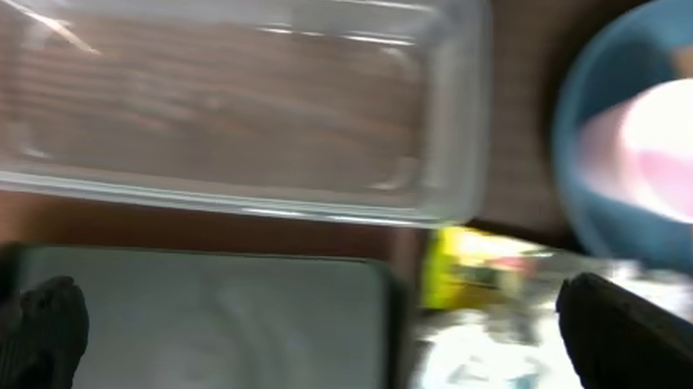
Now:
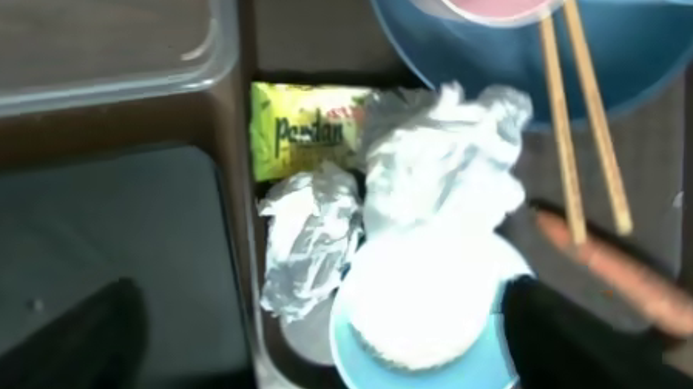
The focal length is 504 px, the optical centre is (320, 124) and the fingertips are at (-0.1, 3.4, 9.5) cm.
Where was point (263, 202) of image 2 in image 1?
[424, 328]
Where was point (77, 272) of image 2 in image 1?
[253, 378]
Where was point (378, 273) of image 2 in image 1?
out of view
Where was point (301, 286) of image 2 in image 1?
out of view
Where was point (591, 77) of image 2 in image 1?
out of view
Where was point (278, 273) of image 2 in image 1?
out of view
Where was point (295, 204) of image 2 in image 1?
[458, 337]
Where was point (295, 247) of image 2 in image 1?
[451, 378]
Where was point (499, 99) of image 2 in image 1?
[672, 284]
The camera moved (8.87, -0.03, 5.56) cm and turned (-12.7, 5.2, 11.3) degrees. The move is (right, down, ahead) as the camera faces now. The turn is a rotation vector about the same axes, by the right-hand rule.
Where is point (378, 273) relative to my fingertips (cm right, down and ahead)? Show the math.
Same point in image 1: out of view, so can't triangulate
Depth ≈ 31.2 cm
Right of the camera = (x - centre x) × depth / focal length = (378 - 320) × 31.2 / 504 = 3.6 cm
Down from the camera = (y - centre y) × depth / focal length = (273 - 124) × 31.2 / 504 = 9.2 cm
From the fingertips = (right, down, depth) - fingertips = (3.6, 9.2, 31.2) - (-0.1, 3.4, 9.5) = (3.7, 5.8, 21.7) cm
Would the fingertips close on that exact spot? no
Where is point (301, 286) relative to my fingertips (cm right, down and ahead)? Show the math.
Same point in image 1: out of view, so can't triangulate
Depth ≈ 28.2 cm
Right of the camera = (x - centre x) × depth / focal length = (301 - 320) × 28.2 / 504 = -1.1 cm
Down from the camera = (y - centre y) × depth / focal length = (286 - 124) × 28.2 / 504 = 9.1 cm
From the fingertips = (right, down, depth) - fingertips = (-1.1, 9.1, 28.2) - (-0.1, 3.4, 9.5) = (-1.0, 5.7, 18.7) cm
Would the fingertips close on that exact spot? no
